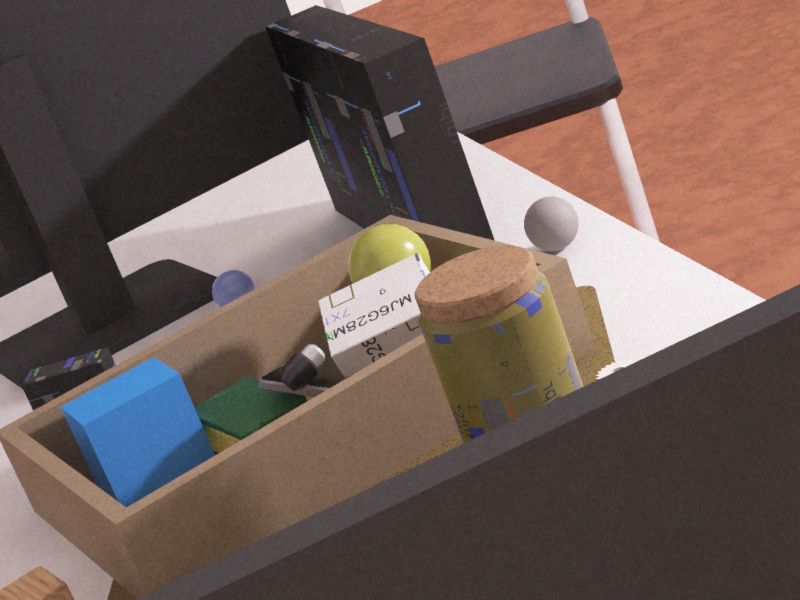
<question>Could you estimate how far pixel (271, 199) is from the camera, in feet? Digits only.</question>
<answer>6.2</answer>
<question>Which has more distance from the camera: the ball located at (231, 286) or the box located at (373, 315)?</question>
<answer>ball</answer>
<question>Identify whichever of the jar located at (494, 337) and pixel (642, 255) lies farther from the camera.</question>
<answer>pixel (642, 255)</answer>
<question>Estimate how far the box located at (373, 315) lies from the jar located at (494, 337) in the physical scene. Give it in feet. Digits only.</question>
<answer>0.7</answer>
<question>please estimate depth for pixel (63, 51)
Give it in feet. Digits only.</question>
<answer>5.3</answer>
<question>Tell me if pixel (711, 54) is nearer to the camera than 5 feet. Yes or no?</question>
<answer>no</answer>
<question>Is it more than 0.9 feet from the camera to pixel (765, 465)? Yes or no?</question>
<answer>yes</answer>
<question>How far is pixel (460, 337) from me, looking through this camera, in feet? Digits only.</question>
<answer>3.5</answer>
